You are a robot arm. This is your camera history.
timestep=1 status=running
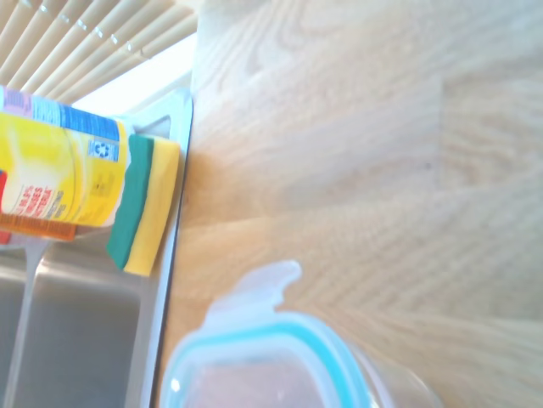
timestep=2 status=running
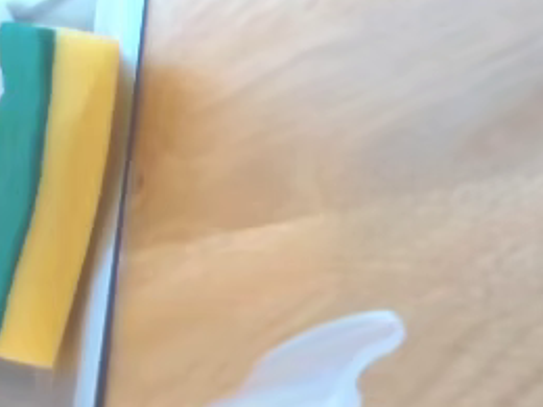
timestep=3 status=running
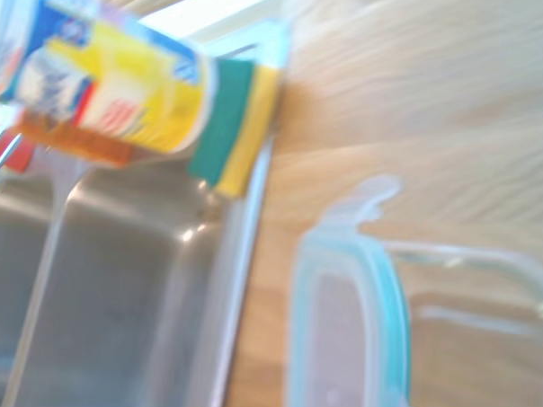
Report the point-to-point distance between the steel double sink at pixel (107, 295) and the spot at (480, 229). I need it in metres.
I'd say 0.581 meters.
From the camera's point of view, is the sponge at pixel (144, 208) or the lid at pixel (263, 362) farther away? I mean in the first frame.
The sponge is further away.
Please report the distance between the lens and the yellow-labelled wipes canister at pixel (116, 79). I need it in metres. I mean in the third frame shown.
Depth: 0.458 meters.
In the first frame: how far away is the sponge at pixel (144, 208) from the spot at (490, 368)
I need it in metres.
Approximately 0.282 meters.
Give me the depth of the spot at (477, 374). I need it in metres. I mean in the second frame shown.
That's 0.265 meters.
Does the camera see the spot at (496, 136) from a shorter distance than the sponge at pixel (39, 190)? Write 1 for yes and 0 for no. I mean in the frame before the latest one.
1
